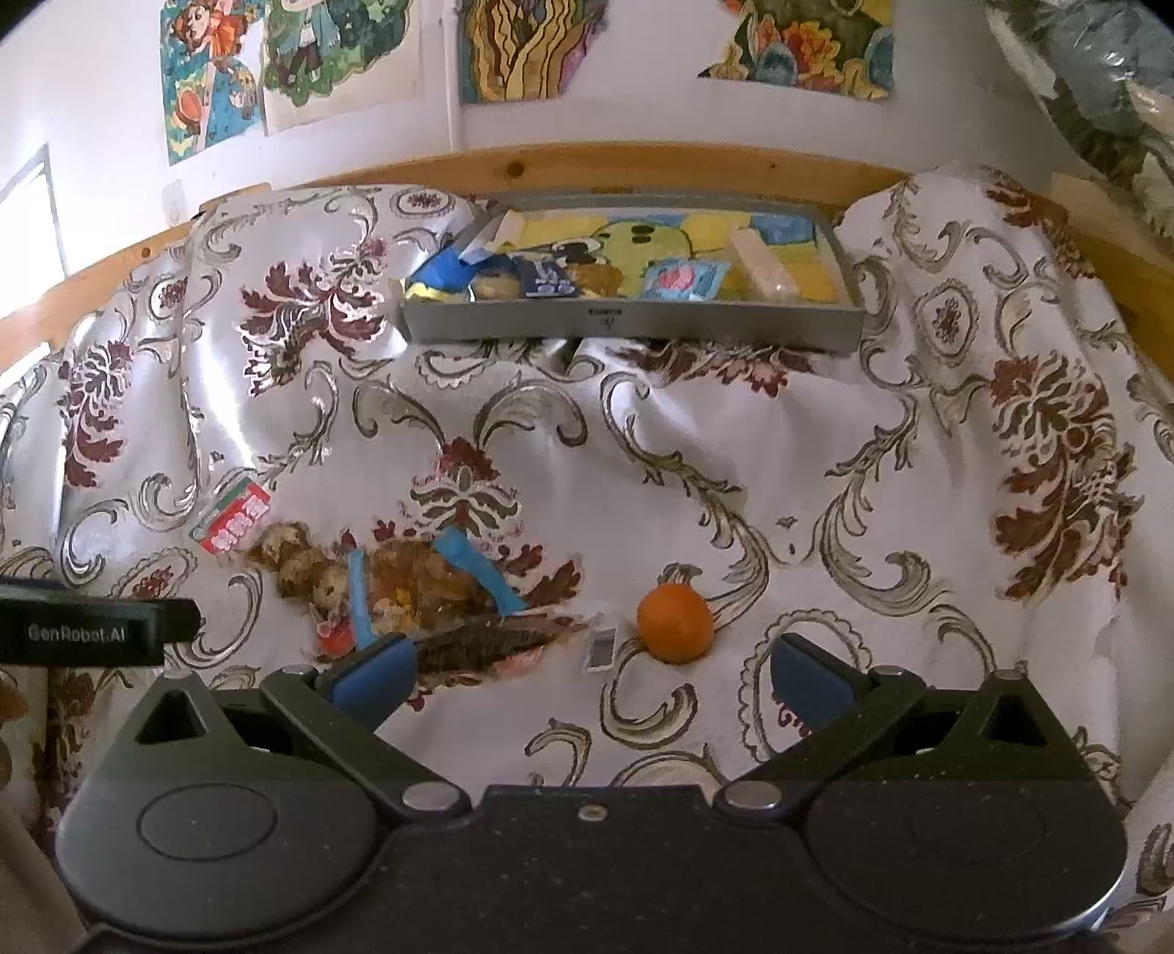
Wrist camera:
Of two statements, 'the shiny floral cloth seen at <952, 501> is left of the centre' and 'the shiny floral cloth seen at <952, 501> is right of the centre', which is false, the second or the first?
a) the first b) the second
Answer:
a)
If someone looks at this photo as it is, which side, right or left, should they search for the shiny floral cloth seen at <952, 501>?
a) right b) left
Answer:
a)
